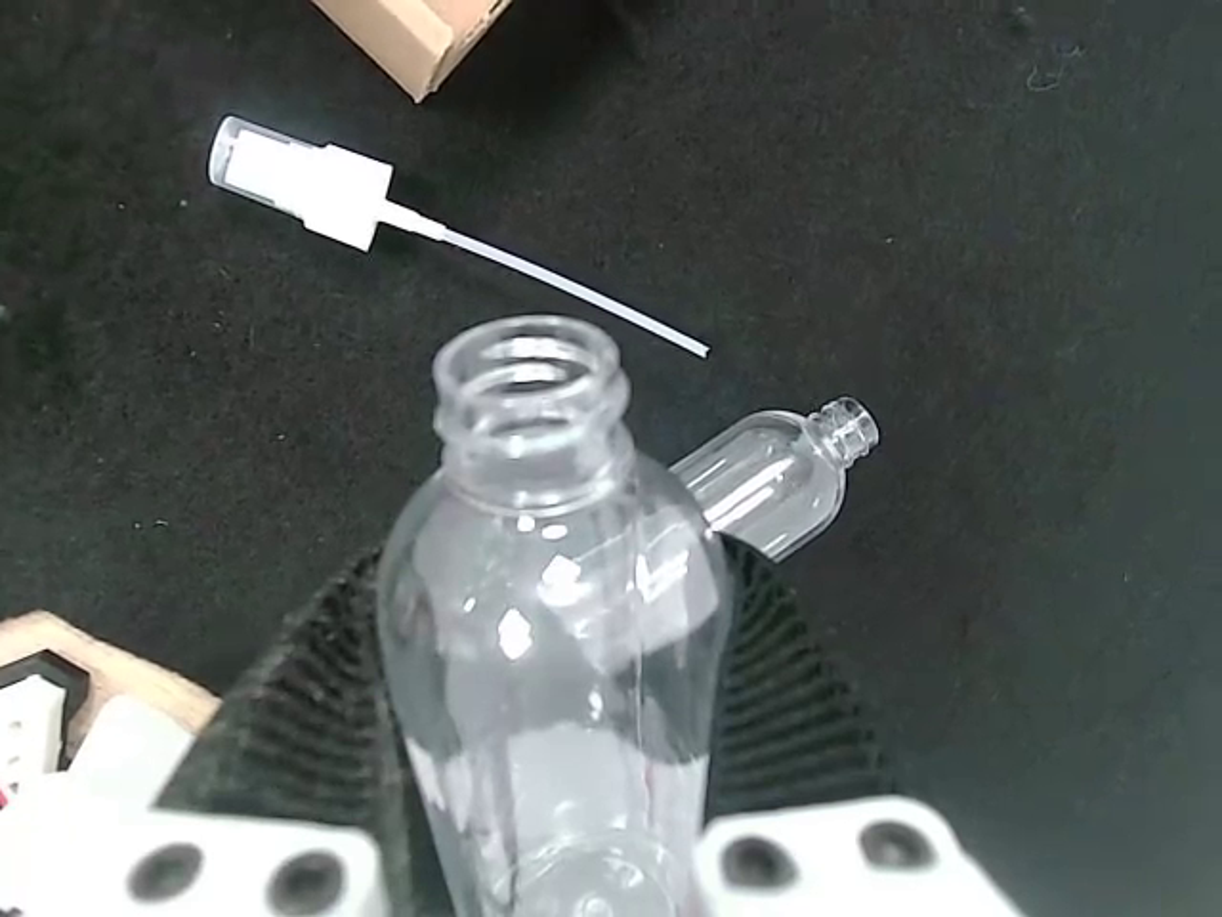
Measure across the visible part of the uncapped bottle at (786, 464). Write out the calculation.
Actual size ≈ 4.2 cm
Edges: (752, 415), (828, 525)
Apparent size = √((828 - 752)² + (525 - 415)²) = 134 px
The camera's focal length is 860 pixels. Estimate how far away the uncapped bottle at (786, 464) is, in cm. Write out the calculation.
Depth = focal length × actual size / apparent size = 860 × 4.2 / 134 = 27.0 cm
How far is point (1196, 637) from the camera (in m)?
0.34
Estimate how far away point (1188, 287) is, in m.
0.32
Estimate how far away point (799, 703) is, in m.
0.10
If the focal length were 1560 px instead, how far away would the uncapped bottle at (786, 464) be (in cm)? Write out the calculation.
Depth = focal length × actual size / apparent size = 1560 × 4.2 / 134 = 48.9 cm
